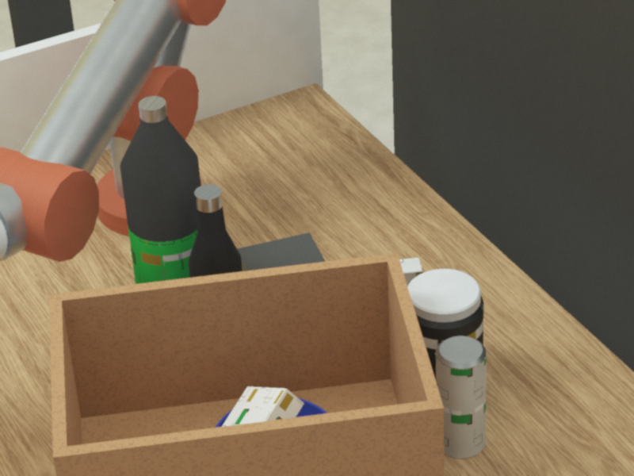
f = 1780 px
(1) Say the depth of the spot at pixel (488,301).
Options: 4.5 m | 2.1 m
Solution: 2.1 m
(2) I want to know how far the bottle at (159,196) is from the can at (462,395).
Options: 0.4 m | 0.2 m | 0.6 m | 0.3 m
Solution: 0.4 m
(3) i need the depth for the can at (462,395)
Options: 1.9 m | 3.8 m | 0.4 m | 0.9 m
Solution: 1.9 m
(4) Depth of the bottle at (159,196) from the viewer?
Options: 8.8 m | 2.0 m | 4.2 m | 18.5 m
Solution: 2.0 m
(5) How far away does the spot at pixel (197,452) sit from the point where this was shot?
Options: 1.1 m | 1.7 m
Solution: 1.7 m
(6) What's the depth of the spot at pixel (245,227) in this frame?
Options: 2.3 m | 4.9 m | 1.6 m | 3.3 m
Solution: 2.3 m
